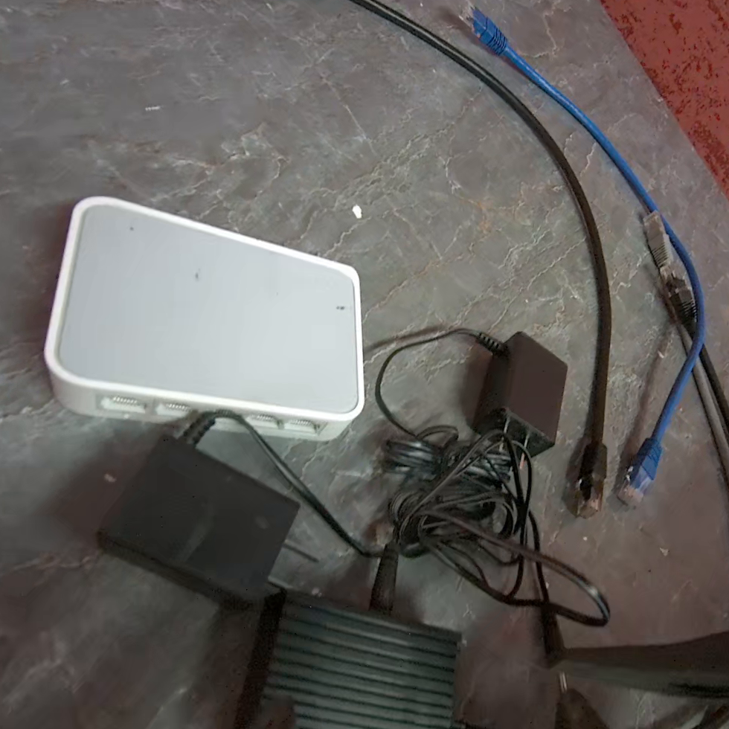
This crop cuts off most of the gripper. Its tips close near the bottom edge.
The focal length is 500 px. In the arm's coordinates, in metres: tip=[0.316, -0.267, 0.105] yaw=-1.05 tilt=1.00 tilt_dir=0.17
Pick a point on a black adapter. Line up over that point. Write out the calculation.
Black adapter: at (200, 523)
Spot straight below the gripper: (311, 714)
Offset right in the image: about -0.040 m
Offset up in the image: about 0.049 m
Image right, in the arm's axes = (cos(yaw), sin(yaw)) = (cos(-1.05), sin(-1.05)) = (0.498, -0.867)
Image up, in the arm's axes = (-sin(yaw), cos(yaw)) = (0.867, 0.498)
Move = offset right * image right + offset up * image up = -0.040 * (0.498, -0.867) + 0.049 * (0.867, 0.498) = (0.023, 0.059) m
Goal = tip + move = (0.316, -0.267) + (0.023, 0.059) = (0.339, -0.208) m
Length of the move = sqrt(0.023^2 + 0.059^2) = 0.063 m
Lined up before the move (within 0.02 m)? 0.063 >= 0.02, so no
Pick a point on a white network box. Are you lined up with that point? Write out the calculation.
White network box: at (200, 318)
Spot straight below the gripper: (311, 714)
Offset right in the image: about -0.051 m
Offset up in the image: about 0.118 m
Image right, in the arm's axes = (cos(yaw), sin(yaw)) = (cos(-1.05), sin(-1.05)) = (0.498, -0.867)
Image up, in the arm's axes = (-sin(yaw), cos(yaw)) = (0.867, 0.498)
Move = offset right * image right + offset up * image up = -0.051 * (0.498, -0.867) + 0.118 * (0.867, 0.498) = (0.077, 0.103) m
Goal = tip + move = (0.316, -0.267) + (0.077, 0.103) = (0.393, -0.164) m
Length of the move = sqrt(0.077^2 + 0.103^2) = 0.129 m
Lined up (within 0.02 m)? 0.129 >= 0.02, so no
